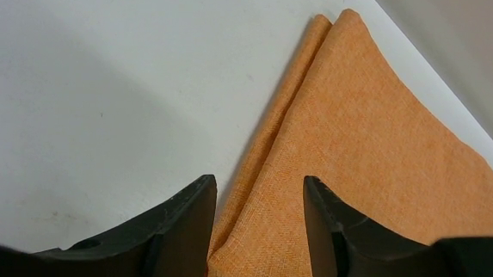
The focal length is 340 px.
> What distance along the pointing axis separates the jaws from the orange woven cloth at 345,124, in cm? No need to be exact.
17 cm in the pointing direction.
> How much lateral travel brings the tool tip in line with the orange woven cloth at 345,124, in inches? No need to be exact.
Probably 3 in to the right.
